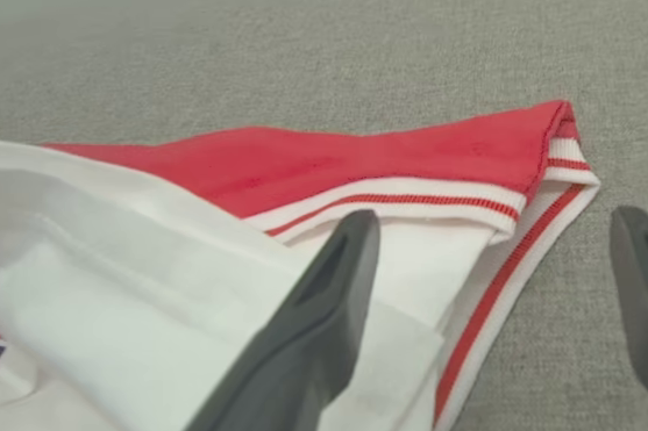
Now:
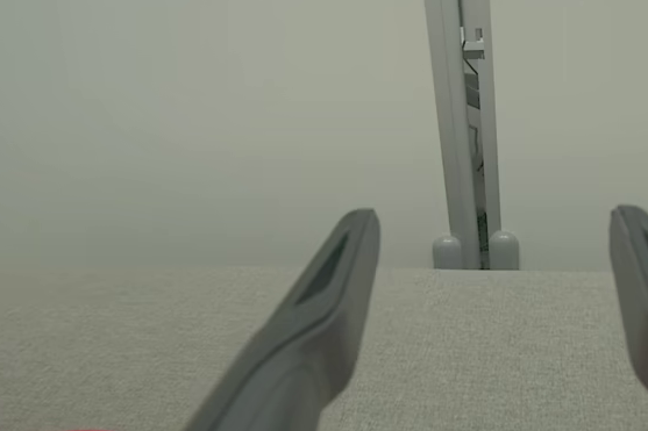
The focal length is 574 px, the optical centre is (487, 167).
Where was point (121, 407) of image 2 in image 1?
[64, 105]
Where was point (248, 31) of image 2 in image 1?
out of view
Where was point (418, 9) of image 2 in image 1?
out of view
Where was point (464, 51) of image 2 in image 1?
out of view
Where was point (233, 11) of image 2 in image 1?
out of view
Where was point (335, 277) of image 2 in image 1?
on the gripper
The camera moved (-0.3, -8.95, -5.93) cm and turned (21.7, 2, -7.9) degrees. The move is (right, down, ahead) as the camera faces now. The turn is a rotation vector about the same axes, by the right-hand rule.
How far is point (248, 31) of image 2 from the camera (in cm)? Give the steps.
Same point in image 1: out of view, so can't triangulate
Depth by eye ≈ 67.2 cm
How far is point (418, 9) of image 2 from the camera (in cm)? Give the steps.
Same point in image 1: out of view, so can't triangulate
Depth by eye ≈ 64.3 cm
